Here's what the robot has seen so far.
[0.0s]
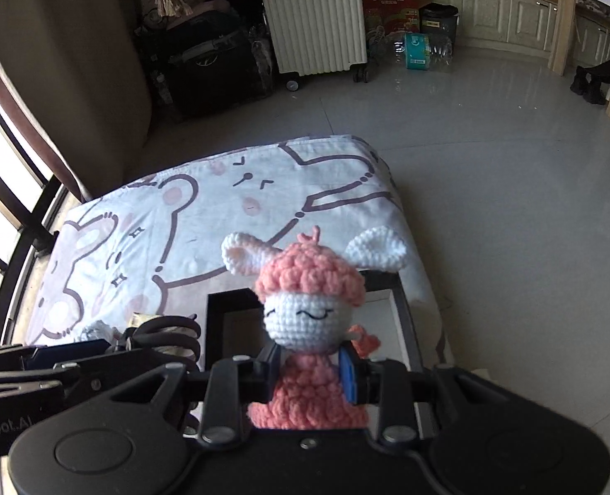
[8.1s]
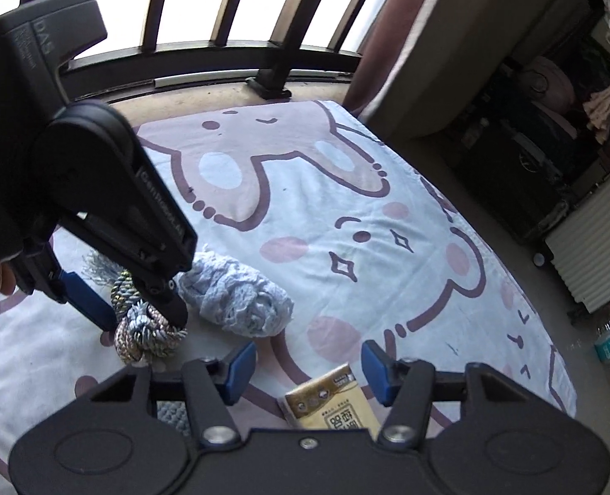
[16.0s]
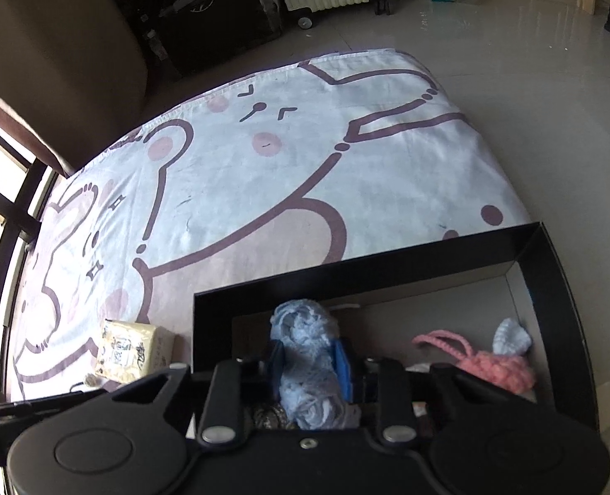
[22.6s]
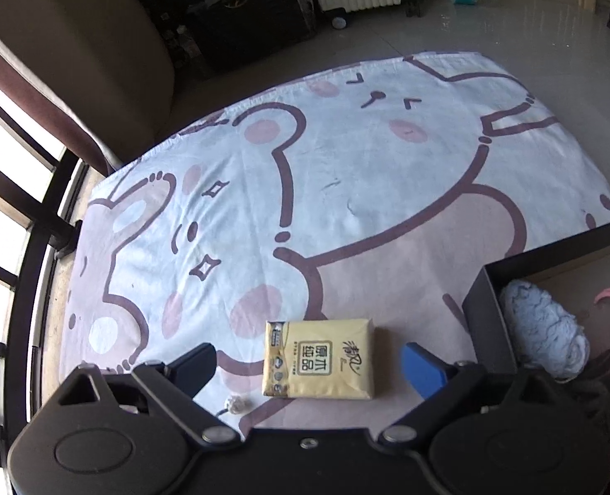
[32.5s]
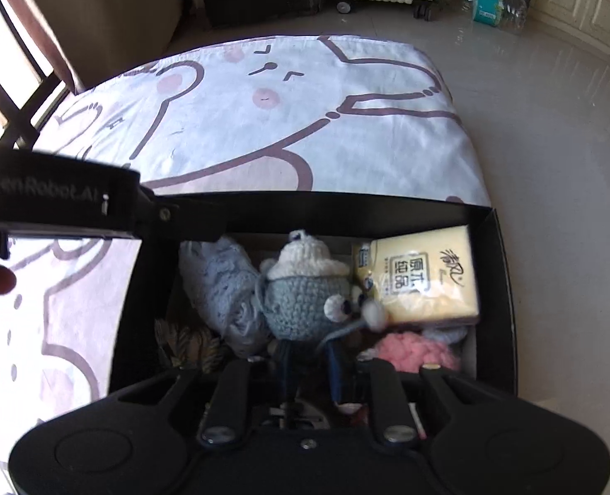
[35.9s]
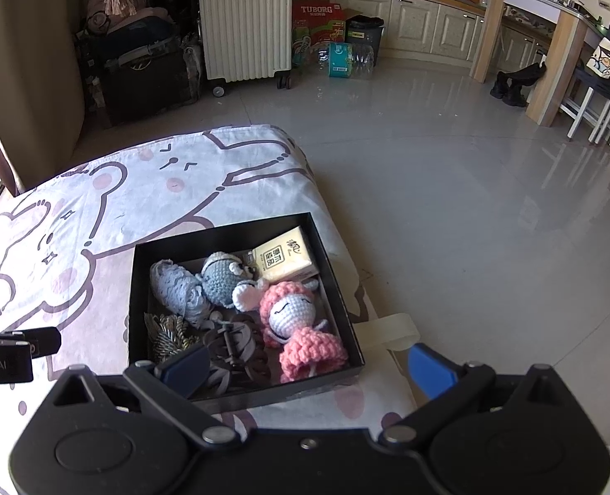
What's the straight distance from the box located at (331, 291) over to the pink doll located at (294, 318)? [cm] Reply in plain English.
The actual distance between the box located at (331, 291) and the pink doll located at (294, 318) is close to 4.5 centimetres.
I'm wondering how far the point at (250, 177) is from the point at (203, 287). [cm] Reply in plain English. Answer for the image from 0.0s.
Taking depth into account, the point at (203, 287) and the point at (250, 177) are 22.3 centimetres apart.
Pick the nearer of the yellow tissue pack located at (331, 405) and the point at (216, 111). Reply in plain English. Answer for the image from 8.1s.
Of the two, the yellow tissue pack located at (331, 405) and the point at (216, 111), the one nearest the camera is the yellow tissue pack located at (331, 405).
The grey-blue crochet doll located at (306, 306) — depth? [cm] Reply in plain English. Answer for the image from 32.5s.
The photo places the grey-blue crochet doll located at (306, 306) at a depth of 15.2 centimetres.
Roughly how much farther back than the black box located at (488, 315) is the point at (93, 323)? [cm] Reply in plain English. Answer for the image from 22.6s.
Compared with the black box located at (488, 315), the point at (93, 323) is farther from the lens by 17.1 centimetres.
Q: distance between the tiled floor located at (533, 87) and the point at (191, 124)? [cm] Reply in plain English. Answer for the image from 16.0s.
distance from the tiled floor located at (533, 87) to the point at (191, 124) is roughly 72.7 centimetres
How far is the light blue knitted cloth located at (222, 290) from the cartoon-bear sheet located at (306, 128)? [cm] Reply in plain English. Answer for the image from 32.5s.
As the crow flies, the light blue knitted cloth located at (222, 290) to the cartoon-bear sheet located at (306, 128) is 18.8 centimetres.
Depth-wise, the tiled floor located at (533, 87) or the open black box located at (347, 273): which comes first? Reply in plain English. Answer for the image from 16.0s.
Looking at the tiled floor located at (533, 87) and the open black box located at (347, 273), what sits nearer the lens is the open black box.
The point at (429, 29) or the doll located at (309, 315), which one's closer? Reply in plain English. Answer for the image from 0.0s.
Measured from the camera, the closer of the doll located at (309, 315) and the point at (429, 29) is the doll located at (309, 315).
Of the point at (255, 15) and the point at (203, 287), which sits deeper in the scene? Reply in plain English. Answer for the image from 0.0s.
Of the point at (255, 15) and the point at (203, 287), the camera is farther from the point at (255, 15).
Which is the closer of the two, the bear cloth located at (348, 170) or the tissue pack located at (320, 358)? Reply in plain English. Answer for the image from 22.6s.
The nearer to the camera, of the bear cloth located at (348, 170) and the tissue pack located at (320, 358), is the tissue pack.
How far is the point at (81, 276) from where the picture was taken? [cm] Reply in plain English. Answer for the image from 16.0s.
From the lens, the point at (81, 276) is about 32.0 centimetres away.
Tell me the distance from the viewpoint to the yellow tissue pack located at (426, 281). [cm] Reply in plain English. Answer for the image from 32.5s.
Seen from the camera, the yellow tissue pack located at (426, 281) lies at a depth of 15.7 centimetres.
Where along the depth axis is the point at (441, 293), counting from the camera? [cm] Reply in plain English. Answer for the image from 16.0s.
The camera is separated from the point at (441, 293) by 19.0 centimetres.
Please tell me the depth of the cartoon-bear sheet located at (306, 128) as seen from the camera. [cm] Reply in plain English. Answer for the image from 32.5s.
The z-distance from the camera to the cartoon-bear sheet located at (306, 128) is 28.4 centimetres.
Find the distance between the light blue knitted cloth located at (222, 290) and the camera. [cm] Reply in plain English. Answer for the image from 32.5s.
The depth of the light blue knitted cloth located at (222, 290) is 16.8 centimetres.
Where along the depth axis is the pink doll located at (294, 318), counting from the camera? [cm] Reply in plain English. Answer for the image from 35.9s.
The estimated depth of the pink doll located at (294, 318) from the camera is 27.7 centimetres.
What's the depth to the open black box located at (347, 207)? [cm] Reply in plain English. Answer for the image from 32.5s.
From the lens, the open black box located at (347, 207) is about 16.9 centimetres away.
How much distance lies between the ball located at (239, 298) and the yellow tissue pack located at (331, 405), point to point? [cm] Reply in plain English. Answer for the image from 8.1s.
The estimated distance from the yellow tissue pack located at (331, 405) to the ball located at (239, 298) is 9.3 centimetres.
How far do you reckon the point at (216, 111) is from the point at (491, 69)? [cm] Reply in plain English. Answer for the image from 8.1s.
The actual distance between the point at (216, 111) and the point at (491, 69) is close to 100.8 centimetres.
